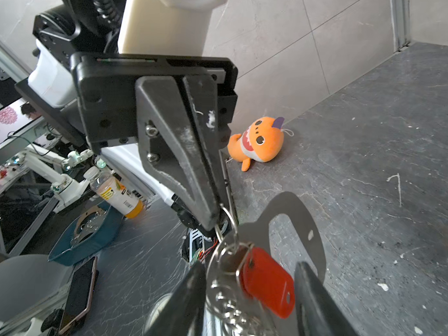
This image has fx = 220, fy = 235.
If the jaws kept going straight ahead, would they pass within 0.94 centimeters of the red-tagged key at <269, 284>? no
